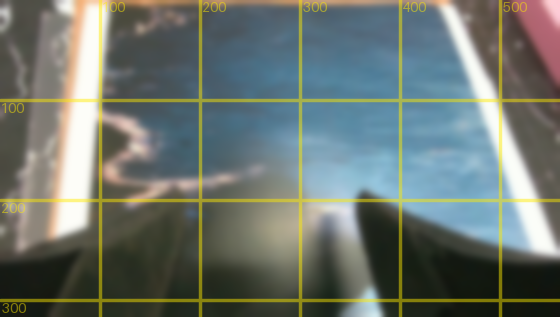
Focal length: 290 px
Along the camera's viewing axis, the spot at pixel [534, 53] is 242 millimeters out.
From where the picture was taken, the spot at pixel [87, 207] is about 162 millimeters away.
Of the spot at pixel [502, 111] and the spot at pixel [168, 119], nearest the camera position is the spot at pixel [168, 119].
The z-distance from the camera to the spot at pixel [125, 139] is 178 millimeters.
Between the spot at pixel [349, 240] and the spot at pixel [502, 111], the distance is 163 millimeters.
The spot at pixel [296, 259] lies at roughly 163 millimeters from the camera.
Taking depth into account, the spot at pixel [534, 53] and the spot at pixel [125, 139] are 333 millimeters apart.
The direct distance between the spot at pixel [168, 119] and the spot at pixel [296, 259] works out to 119 millimeters.
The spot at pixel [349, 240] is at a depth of 169 millimeters.
